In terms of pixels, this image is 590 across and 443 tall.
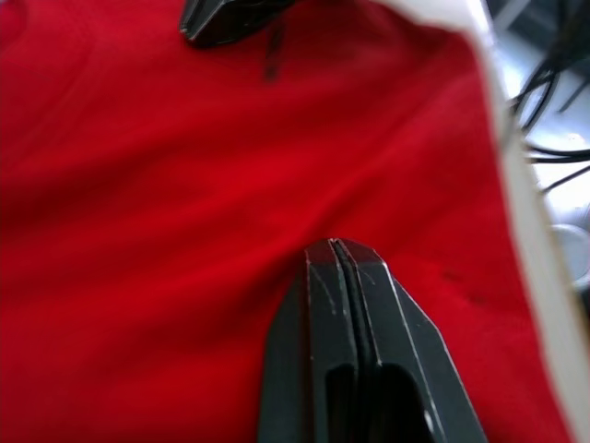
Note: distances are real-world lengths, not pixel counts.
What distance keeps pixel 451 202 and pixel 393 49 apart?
0.267 feet

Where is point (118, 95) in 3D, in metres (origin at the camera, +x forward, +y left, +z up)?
(0.103, 0.051, 0.036)

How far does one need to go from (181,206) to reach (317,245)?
37 mm

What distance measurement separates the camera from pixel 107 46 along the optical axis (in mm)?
110

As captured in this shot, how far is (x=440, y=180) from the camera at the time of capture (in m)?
0.12

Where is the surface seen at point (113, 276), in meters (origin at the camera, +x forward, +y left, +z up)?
(0.079, 0.040, -0.012)

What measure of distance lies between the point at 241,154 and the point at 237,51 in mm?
46

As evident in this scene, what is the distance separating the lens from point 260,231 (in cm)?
9.3

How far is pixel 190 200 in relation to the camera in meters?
0.09

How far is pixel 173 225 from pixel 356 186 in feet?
0.17

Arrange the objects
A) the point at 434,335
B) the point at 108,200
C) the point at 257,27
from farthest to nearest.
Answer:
1. the point at 257,27
2. the point at 108,200
3. the point at 434,335

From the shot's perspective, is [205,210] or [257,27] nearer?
[205,210]

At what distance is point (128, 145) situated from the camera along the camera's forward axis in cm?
9.5

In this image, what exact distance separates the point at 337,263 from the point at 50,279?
0.199 ft

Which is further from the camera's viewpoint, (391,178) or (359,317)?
(391,178)

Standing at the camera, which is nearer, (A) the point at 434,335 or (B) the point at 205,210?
(A) the point at 434,335

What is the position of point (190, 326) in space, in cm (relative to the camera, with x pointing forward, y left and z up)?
(7.5, 2.2, -2.2)

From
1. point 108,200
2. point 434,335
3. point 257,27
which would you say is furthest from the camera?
point 257,27

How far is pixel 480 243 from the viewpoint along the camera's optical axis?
0.11 metres

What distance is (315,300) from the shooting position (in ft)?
0.21

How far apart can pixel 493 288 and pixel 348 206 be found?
4.7 cm

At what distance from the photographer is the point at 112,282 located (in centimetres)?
7.8

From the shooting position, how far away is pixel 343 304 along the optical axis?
0.07 metres
